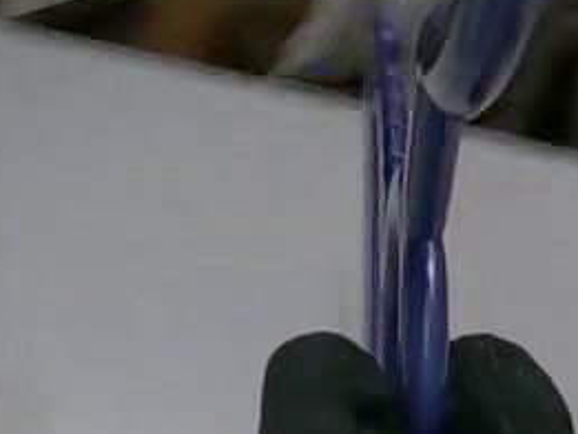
Compute the depth of the surface at x=475, y=83 in camera coordinates. Report lengths in mm. Return JSON.
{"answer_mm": 69}

Estimate the distance from the camera to the surface at x=36, y=428. Report lengths in mm. Return JSON.
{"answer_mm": 311}

Does the surface at x=304, y=346 appear closer to the camera than the surface at x=27, y=399 in this picture? Return JSON.
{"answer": true}

distance the surface at x=421, y=160 and the surface at x=304, y=346
Report lengths in mm. Return JSON.
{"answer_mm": 21}

